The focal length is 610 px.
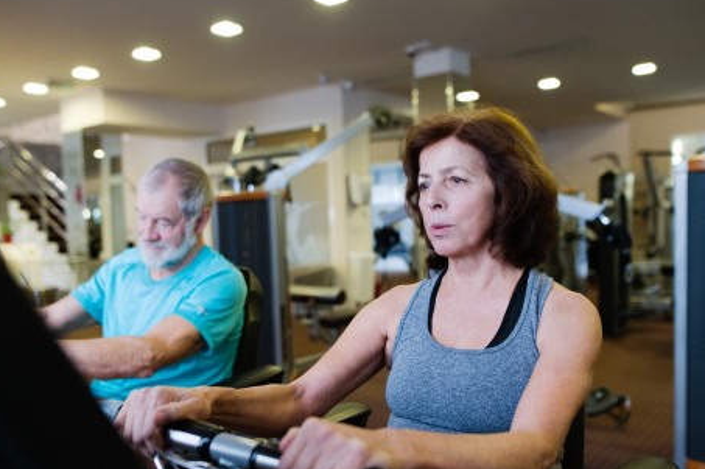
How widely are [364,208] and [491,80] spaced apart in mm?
2084

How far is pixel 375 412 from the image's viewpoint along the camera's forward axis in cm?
349

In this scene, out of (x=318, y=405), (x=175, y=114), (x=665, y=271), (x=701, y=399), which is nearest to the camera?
(x=318, y=405)

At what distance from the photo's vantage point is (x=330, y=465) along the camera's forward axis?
23.5 inches

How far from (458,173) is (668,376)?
12.2ft

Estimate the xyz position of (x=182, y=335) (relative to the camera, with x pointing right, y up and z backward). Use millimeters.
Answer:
(-443, -265, -1580)

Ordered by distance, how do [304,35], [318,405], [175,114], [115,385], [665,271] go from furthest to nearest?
[175,114] → [665,271] → [304,35] → [115,385] → [318,405]

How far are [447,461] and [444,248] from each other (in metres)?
0.58

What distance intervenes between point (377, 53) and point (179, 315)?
15.3ft

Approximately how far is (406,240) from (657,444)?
332 inches

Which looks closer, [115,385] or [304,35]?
[115,385]

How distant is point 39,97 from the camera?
23.8 ft

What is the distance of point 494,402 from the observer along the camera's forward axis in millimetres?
1089

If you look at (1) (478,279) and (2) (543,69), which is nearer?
(1) (478,279)

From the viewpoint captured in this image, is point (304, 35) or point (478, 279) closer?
point (478, 279)

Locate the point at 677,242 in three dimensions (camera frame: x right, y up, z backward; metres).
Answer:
(1.36, -0.03, -2.56)

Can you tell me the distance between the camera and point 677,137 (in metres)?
9.76

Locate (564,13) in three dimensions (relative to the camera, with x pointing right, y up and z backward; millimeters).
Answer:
(1633, 1701, -4794)

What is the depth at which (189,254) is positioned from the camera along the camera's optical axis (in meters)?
1.81

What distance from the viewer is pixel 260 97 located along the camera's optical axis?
7862 mm

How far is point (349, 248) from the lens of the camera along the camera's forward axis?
7230 mm

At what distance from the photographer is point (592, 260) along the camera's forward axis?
5.95 meters

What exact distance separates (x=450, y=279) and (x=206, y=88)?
640cm
